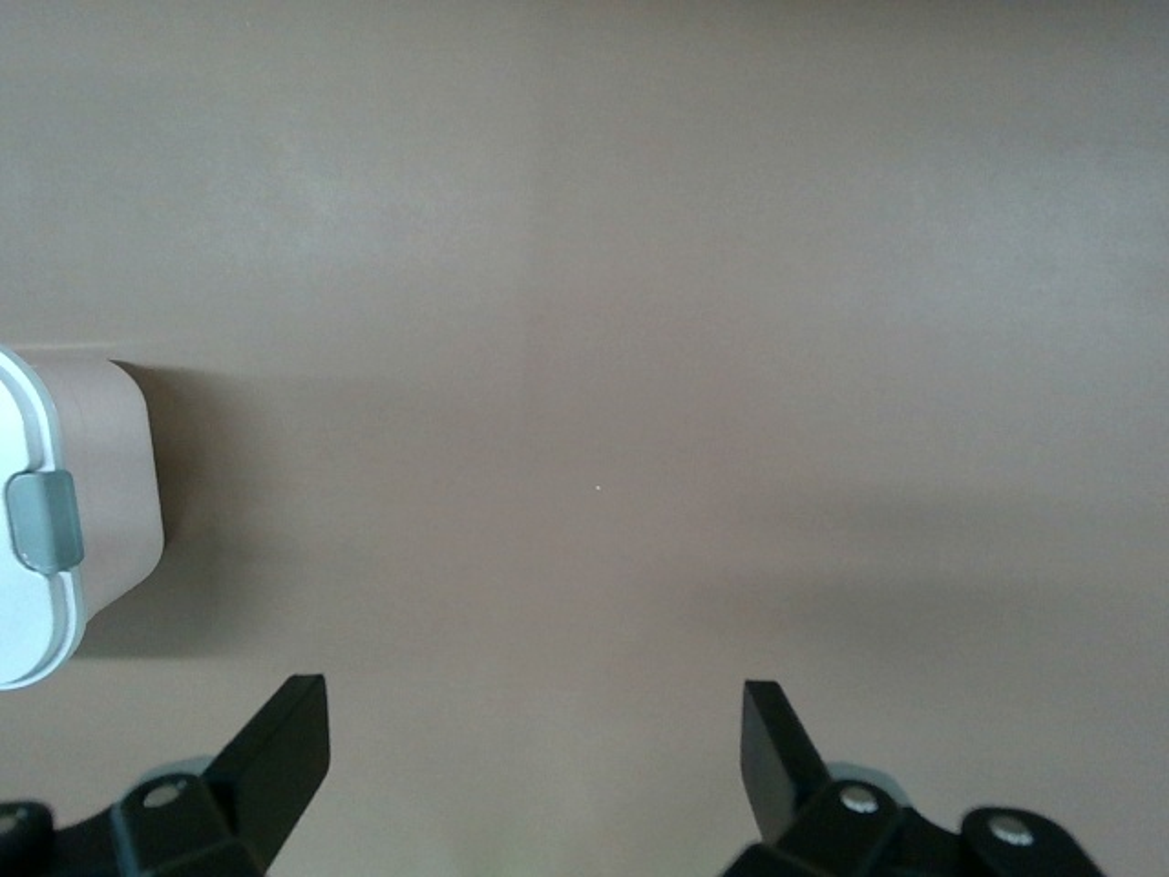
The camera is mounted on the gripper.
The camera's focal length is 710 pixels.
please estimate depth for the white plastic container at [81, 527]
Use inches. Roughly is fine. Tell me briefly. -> Looks like 19in.
